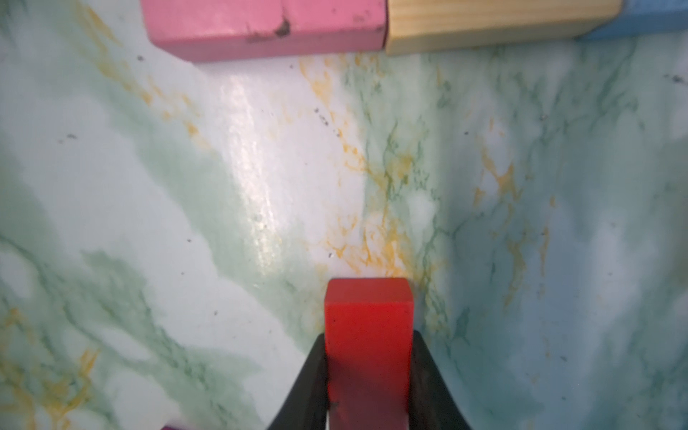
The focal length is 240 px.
Along the viewing direction, how far away is point (x=440, y=271)?
92 mm

How far from the camera would you say the red block @ (x=368, y=308) is?
78 mm

What's the distance from my viewpoint to point (x=428, y=280)?
92 mm

